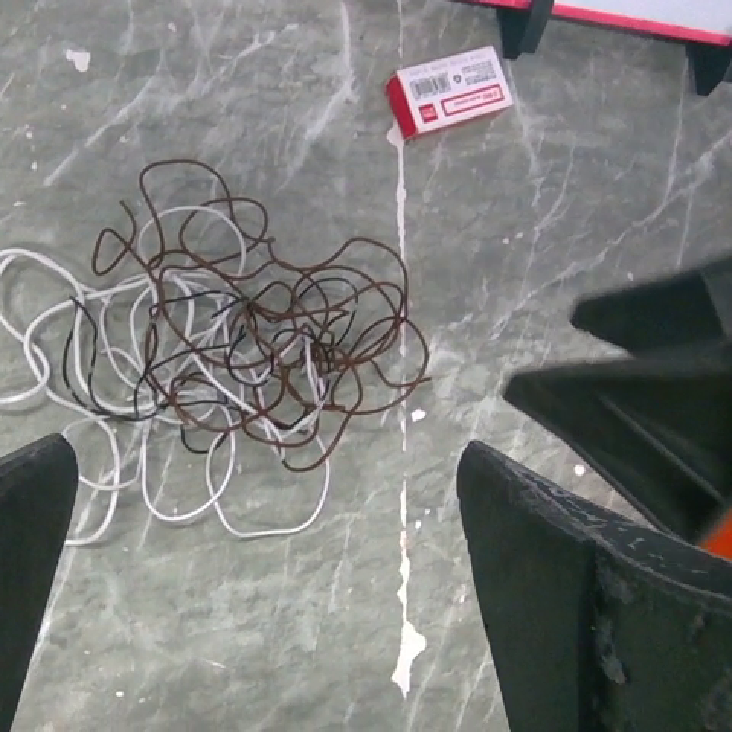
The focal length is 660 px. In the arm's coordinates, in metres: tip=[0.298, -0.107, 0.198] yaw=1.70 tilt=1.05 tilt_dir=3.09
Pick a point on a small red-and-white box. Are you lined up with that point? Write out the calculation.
Small red-and-white box: pixel (450, 92)
Going straight down, the gripper lands at: (167, 454)
Offset right in the image ≈ 0.150 m
Offset up in the image ≈ 0.207 m
Image right, in the arm's axes = (cos(yaw), sin(yaw)) = (cos(1.70), sin(1.70)) = (-0.129, 0.992)
Image up, in the arm's axes = (-sin(yaw), cos(yaw)) = (-0.992, -0.129)
Move = offset right × image right + offset up × image up = 0.150 × (-0.129, 0.992) + 0.207 × (-0.992, -0.129) = (-0.225, 0.122) m
New position = tip + move = (0.298, -0.107) + (-0.225, 0.122) = (0.073, 0.015) m
Distance to move = √((-0.225)² + 0.122²) = 0.256 m
Lined up (within 0.02 m)? 0.256 ≥ 0.02, so no
